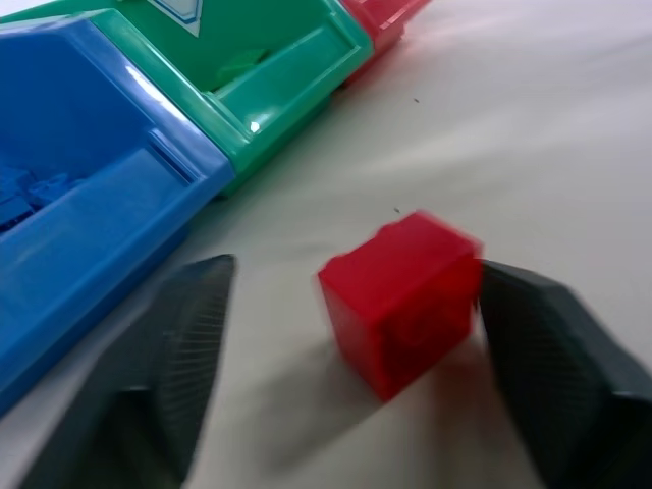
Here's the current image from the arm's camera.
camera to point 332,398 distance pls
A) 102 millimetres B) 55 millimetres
A

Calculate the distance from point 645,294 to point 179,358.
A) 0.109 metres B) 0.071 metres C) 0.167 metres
A

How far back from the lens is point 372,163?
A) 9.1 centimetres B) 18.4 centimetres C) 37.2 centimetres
B

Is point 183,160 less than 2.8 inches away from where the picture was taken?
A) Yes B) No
B

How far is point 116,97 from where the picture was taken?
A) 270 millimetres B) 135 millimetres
B

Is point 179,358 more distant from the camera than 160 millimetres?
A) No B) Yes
A

